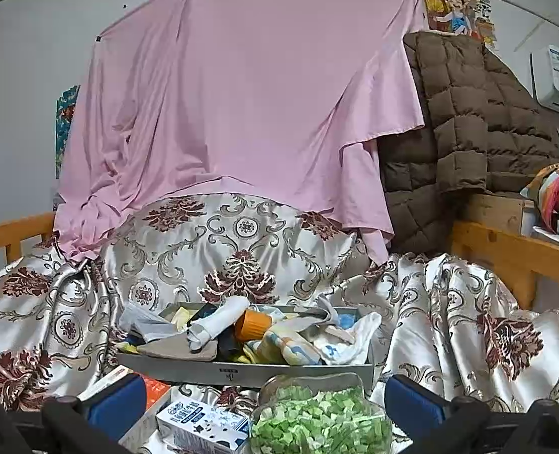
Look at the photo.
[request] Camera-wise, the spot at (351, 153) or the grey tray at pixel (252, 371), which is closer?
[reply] It's the grey tray at pixel (252, 371).
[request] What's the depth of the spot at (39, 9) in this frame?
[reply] Estimated at 120.4 centimeters.
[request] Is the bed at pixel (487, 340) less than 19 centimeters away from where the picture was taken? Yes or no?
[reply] No
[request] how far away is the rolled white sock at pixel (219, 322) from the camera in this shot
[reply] 50.4 centimeters.
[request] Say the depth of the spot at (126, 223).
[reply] About 95.2 centimeters from the camera.
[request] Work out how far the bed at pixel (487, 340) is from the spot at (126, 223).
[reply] Around 88.3 centimeters, point to point.
